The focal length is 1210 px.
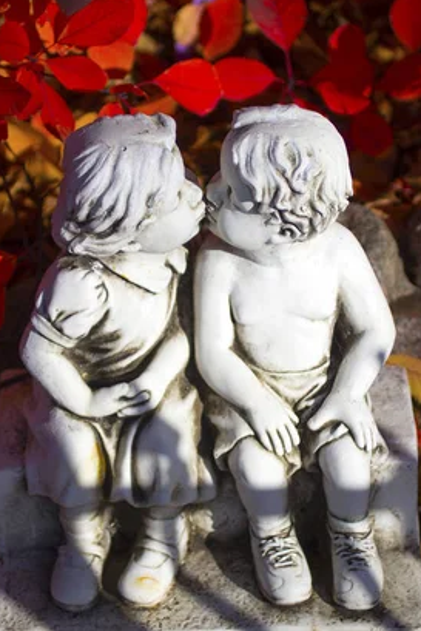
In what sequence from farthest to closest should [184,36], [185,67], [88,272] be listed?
[184,36] → [185,67] → [88,272]

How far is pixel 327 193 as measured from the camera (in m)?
2.34

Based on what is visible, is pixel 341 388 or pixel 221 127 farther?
pixel 221 127

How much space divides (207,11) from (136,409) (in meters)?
1.61

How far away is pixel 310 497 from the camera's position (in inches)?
110

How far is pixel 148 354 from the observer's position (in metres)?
2.60

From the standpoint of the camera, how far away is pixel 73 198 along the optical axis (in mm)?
2296

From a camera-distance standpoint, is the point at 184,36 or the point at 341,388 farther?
the point at 184,36

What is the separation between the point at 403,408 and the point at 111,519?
2.45 feet

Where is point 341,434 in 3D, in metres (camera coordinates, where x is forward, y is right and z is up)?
(2.61, 0.28, -0.26)

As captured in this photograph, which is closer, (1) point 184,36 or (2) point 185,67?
(2) point 185,67

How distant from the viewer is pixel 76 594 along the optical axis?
2.71 metres

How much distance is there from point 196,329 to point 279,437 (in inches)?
11.6

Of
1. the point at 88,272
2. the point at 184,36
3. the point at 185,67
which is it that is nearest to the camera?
the point at 88,272

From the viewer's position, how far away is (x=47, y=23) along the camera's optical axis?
10.1ft

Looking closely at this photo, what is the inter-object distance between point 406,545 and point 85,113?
178 centimetres

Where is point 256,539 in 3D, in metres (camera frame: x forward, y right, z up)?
(2.73, 0.10, -0.51)

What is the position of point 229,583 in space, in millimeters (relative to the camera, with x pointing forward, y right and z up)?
(2778, 43, -618)

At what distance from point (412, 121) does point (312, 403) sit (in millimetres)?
1734

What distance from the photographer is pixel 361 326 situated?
260 cm

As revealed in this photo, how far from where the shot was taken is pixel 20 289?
3.46 metres

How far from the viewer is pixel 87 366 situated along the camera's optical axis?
2569 mm

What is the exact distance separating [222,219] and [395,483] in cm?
80
